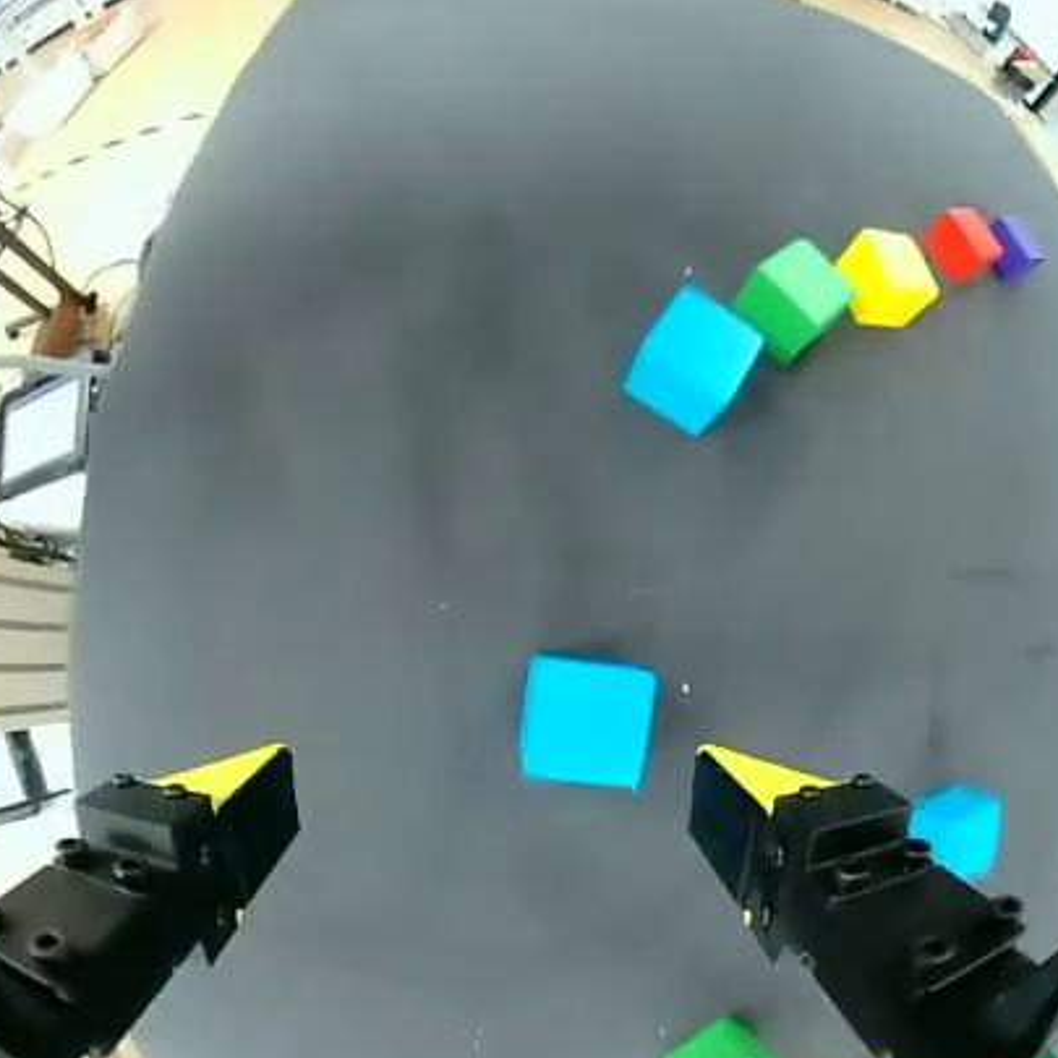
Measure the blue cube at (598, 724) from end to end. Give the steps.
Physical size ≈ 3.1 cm
Opposite edges: (524, 714), (649, 731)
Apparent size = √((649 - 524)² + (731 - 714)²) = 126 px
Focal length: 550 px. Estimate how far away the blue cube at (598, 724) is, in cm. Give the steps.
Depth = focal length · physical size / apparent size = 550 · 3.1 / 126 = 13.5 cm
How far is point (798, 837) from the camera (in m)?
0.06
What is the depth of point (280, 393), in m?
0.17
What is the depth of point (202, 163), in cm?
19.1
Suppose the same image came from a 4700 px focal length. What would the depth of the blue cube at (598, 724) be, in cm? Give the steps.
Depth = focal length · physical size / apparent size = 4700 · 3.1 / 126 = 115.6 cm
